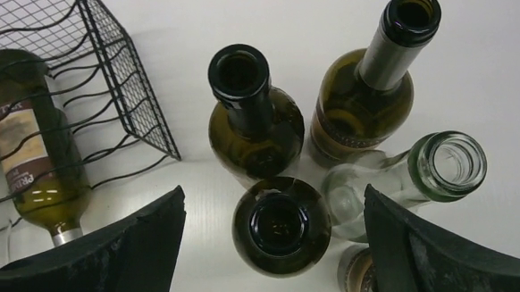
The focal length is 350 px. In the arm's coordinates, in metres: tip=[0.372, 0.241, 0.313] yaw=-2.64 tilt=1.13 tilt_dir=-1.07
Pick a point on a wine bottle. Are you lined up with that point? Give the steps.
Wine bottle: pixel (256, 122)
Where the gripper would land if lowered vertically: (274, 201)
Error right in the image ≈ -0.012 m
Error up in the image ≈ 0.050 m
Image right, in the arm's axes = (cos(yaw), sin(yaw)) = (cos(-2.64), sin(-2.64)) = (-0.877, -0.481)
Image up, in the arm's axes = (-sin(yaw), cos(yaw)) = (0.481, -0.877)
Move = error right * image right + error up * image up = -0.012 * (-0.877, -0.481) + 0.050 * (0.481, -0.877) = (0.035, -0.038) m
New position = tip + move = (0.372, 0.241) + (0.035, -0.038) = (0.407, 0.203) m
Distance to move = sqrt(0.035^2 + (-0.038)^2) = 0.052 m
Lined up (within 0.02 m)? 0.052 >= 0.02, so no
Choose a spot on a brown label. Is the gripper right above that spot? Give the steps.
Brown label: pixel (24, 164)
Where the gripper would land if lowered vertically: (274, 201)
Error right in the image ≈ -0.273 m
Error up in the image ≈ 0.065 m
Image right, in the arm's axes = (cos(yaw), sin(yaw)) = (cos(-2.64), sin(-2.64)) = (-0.877, -0.481)
Image up, in the arm's axes = (-sin(yaw), cos(yaw)) = (0.481, -0.877)
Move = error right * image right + error up * image up = -0.273 * (-0.877, -0.481) + 0.065 * (0.481, -0.877) = (0.271, 0.074) m
New position = tip + move = (0.372, 0.241) + (0.271, 0.074) = (0.643, 0.315) m
Distance to move = sqrt(0.271^2 + 0.074^2) = 0.281 m
Lined up (within 0.02 m)? 0.281 >= 0.02, so no
